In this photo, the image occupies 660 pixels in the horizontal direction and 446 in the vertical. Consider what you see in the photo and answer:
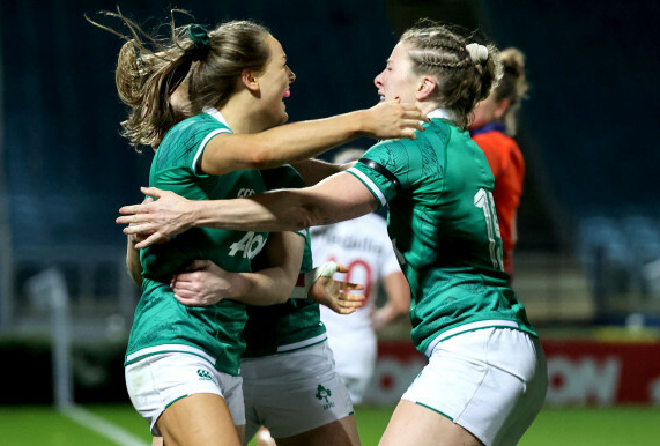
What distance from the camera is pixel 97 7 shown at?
47685mm

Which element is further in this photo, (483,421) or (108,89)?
(108,89)

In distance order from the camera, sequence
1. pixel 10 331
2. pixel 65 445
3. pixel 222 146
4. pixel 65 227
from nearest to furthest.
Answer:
1. pixel 222 146
2. pixel 65 445
3. pixel 10 331
4. pixel 65 227

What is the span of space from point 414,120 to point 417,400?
87 cm

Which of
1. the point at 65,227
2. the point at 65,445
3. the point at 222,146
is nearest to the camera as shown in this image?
the point at 222,146

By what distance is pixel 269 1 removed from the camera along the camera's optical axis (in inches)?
1948

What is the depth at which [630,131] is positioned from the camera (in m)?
47.4

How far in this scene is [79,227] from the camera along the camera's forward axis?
124 feet

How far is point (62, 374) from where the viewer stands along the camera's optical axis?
27.1 m

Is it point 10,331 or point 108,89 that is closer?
point 10,331

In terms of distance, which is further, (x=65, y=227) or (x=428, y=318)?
(x=65, y=227)

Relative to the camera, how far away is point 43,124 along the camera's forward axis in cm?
4275

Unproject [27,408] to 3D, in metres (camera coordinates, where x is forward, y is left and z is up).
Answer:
(27.86, 3.97, -2.43)

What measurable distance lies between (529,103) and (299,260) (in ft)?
134

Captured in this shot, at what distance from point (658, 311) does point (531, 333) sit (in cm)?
2482

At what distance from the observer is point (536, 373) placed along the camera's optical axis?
275 inches

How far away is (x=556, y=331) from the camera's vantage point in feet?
94.5

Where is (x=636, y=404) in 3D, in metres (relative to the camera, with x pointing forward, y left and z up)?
(26.87, -3.87, -2.30)

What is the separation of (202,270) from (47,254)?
993 inches

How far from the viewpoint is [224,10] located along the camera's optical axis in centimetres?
4789

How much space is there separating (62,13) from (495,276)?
1618 inches

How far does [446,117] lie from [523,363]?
3.09 feet

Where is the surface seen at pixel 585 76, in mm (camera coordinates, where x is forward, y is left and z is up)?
(49833, -5989, 3428)
